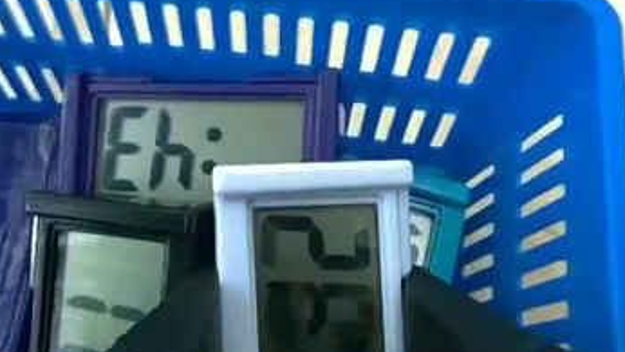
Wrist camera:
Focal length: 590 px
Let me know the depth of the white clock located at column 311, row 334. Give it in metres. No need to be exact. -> Roughly 0.10 m.
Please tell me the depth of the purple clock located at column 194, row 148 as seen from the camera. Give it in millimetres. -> Roughly 111 mm.
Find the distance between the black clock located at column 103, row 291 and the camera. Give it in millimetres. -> Roughly 109 mm.
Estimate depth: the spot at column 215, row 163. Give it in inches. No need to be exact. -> Roughly 4 in.
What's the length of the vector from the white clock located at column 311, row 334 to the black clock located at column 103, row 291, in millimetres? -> Roughly 41 mm.
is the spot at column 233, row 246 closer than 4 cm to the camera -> No.
